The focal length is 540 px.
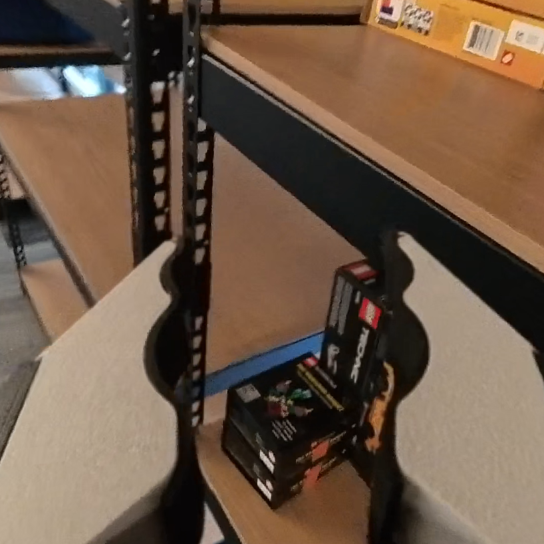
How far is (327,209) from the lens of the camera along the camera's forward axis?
332mm

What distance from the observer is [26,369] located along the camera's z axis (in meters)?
0.092

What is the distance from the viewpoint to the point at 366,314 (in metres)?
0.619

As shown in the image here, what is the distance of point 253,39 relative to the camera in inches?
17.13

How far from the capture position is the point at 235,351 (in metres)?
0.880

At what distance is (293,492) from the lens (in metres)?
0.672

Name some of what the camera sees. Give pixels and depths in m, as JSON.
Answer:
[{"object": "upright black box", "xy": [354, 331], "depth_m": 0.646}, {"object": "small stacked black boxes", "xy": [289, 428], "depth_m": 0.625}]

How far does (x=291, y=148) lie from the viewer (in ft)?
1.153

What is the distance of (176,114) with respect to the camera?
5.545 feet
